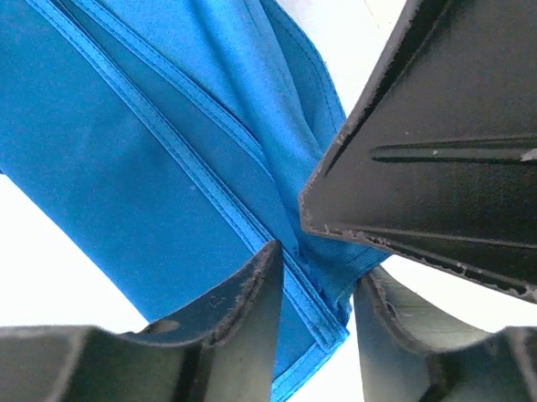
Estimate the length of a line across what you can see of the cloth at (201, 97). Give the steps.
Real size ≈ 15.4 cm
Endpoints: (70, 237), (282, 11)
Size in the image = sqrt((282 - 70)^2 + (237 - 11)^2) = 310 px
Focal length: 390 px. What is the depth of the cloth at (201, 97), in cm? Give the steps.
Depth = focal length * real size / size in the image = 390 * 15.4 / 310 = 19.4 cm
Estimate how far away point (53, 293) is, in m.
0.203
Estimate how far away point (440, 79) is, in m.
0.082
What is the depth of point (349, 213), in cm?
11.0
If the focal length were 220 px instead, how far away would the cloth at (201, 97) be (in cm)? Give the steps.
Depth = focal length * real size / size in the image = 220 * 15.4 / 310 = 10.9 cm
